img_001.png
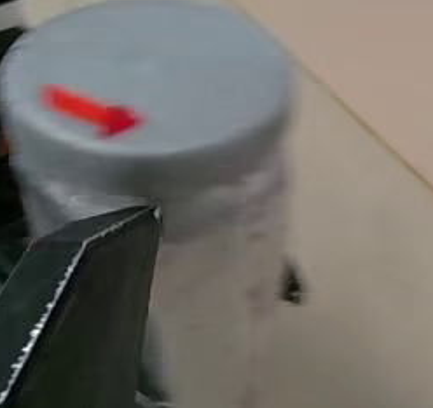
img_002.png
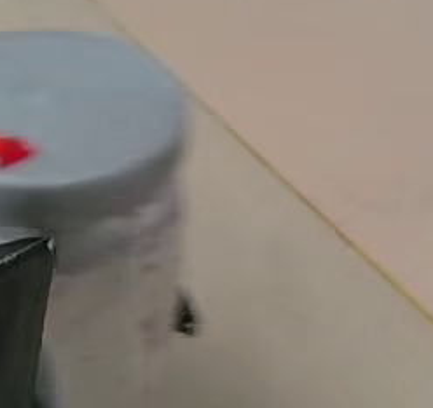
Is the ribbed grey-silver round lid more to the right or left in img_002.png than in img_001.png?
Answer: left
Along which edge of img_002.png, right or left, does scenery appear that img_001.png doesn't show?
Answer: right
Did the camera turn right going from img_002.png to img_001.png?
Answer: no
